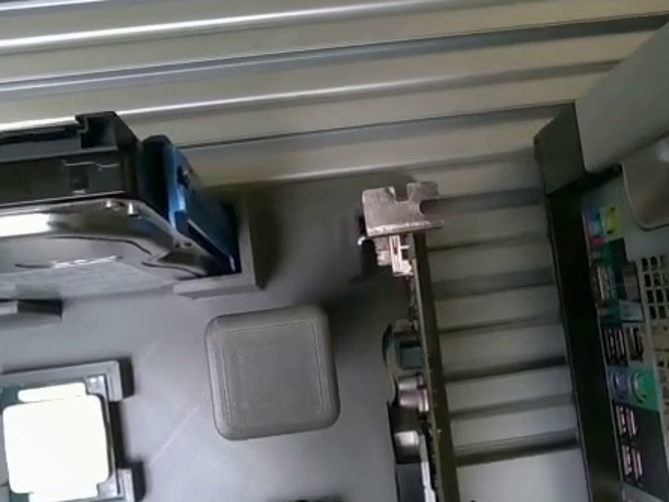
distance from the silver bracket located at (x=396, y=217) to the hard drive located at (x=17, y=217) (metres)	0.086
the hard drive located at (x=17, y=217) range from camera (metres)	0.127
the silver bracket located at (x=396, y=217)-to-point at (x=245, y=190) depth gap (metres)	0.135
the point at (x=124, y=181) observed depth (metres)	0.128
